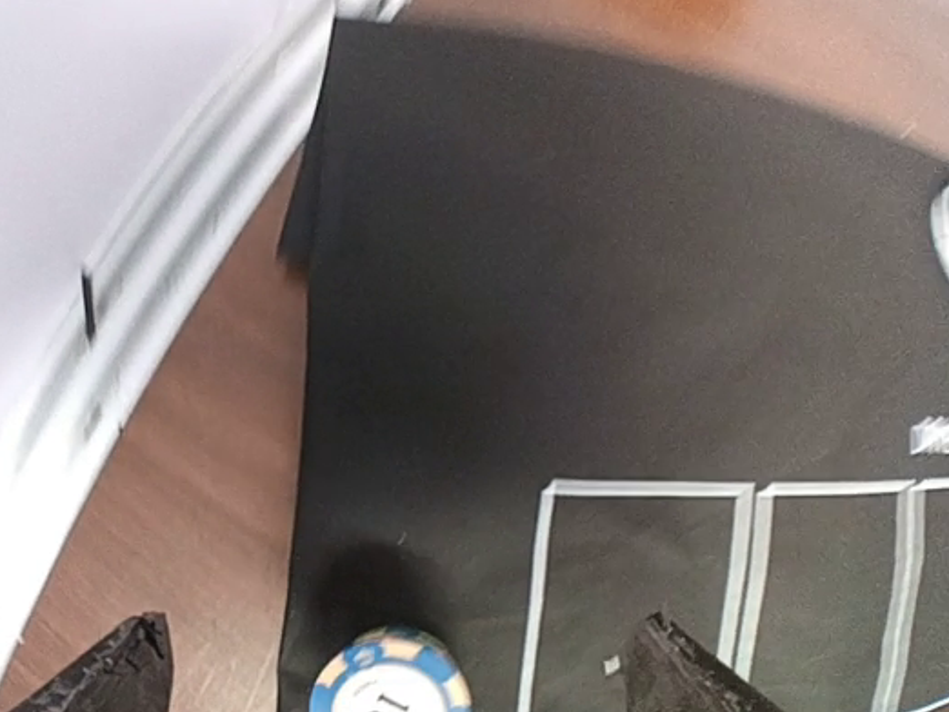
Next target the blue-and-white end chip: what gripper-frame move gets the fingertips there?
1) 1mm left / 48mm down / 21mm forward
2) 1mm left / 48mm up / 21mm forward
1

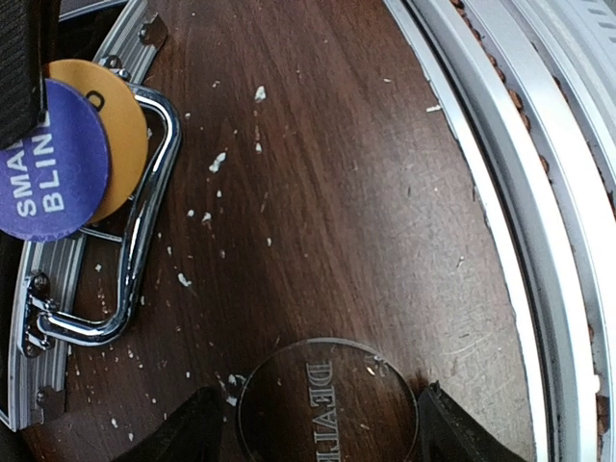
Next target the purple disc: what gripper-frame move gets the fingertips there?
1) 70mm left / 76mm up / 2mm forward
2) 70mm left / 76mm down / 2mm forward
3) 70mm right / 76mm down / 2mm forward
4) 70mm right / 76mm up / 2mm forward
1

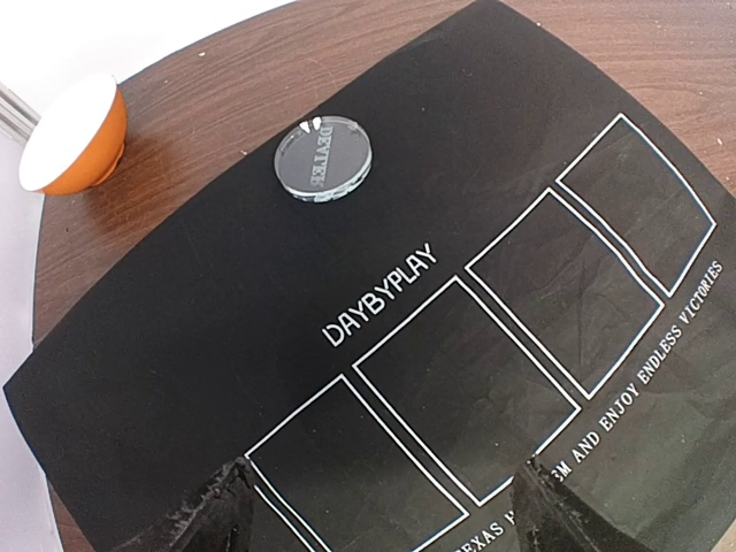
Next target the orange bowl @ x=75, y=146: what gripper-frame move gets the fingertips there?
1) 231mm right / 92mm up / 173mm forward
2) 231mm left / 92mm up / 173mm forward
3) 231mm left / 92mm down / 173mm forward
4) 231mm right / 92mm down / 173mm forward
2

